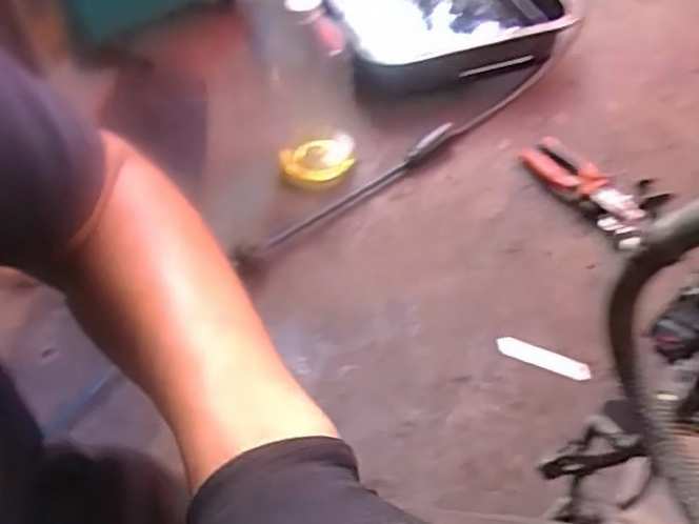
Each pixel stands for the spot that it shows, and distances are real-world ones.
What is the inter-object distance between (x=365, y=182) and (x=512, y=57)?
304 mm

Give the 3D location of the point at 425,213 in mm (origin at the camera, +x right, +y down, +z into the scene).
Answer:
(110, -71, 1042)

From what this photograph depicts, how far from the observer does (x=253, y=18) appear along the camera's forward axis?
42.86 inches

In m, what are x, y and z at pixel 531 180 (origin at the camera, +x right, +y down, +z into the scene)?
(0.268, -0.120, 1.067)

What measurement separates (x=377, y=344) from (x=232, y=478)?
2.189 feet

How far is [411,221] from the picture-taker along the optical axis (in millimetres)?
1033

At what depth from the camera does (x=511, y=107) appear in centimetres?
120.1

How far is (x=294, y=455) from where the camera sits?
0.254 m

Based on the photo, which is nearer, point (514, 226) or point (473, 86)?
point (514, 226)

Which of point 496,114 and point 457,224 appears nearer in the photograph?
point 457,224

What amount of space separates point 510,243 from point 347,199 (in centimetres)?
24.3

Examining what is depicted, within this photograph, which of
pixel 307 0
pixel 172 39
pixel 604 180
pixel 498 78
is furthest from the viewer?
pixel 498 78

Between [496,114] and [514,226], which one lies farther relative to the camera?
[496,114]

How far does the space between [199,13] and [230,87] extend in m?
0.117

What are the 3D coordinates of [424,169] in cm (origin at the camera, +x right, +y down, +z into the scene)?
(11.3, -13.8, 108.2)

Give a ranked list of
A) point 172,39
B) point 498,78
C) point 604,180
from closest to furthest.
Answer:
point 604,180
point 172,39
point 498,78

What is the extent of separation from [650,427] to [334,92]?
2.963 feet

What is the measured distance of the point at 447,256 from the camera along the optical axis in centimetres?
98.0

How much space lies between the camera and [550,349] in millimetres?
885

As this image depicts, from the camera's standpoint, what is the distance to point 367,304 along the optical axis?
0.940 m

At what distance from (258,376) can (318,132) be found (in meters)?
0.861

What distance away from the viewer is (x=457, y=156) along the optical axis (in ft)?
3.617

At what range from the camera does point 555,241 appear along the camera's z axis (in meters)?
0.983
